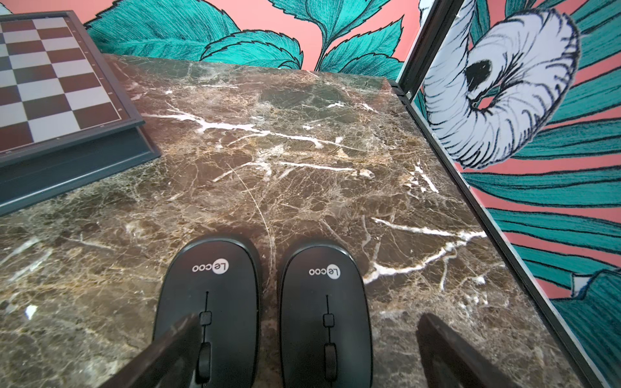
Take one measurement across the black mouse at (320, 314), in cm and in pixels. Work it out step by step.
Real size ≈ 5.3 cm
Edges: (279, 316), (368, 312)
Size in the image = √((368 - 279)² + (316 - 312)²) = 89 px
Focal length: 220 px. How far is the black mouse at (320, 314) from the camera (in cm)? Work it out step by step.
Depth = focal length · real size / size in the image = 220 · 5.3 / 89 = 13.1 cm
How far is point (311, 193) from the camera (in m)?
0.215
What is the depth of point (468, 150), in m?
0.330
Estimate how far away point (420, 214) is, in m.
0.220
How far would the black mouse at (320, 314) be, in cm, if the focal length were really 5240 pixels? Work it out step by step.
Depth = focal length · real size / size in the image = 5240 · 5.3 / 89 = 312.0 cm
